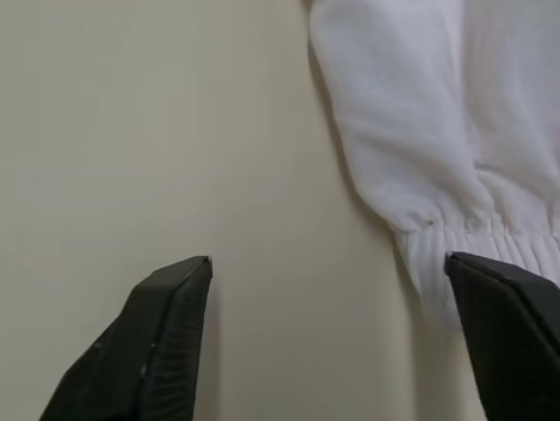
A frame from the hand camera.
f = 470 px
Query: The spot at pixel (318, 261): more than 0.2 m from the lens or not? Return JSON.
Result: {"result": false}
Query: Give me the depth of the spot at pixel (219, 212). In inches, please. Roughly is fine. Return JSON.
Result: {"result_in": 4}
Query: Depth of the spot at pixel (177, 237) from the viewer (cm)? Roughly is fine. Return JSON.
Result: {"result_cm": 11}
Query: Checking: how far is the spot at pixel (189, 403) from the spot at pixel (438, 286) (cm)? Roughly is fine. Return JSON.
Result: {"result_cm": 6}
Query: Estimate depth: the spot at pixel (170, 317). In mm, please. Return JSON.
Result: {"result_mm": 71}
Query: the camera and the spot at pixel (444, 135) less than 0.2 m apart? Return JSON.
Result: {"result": true}
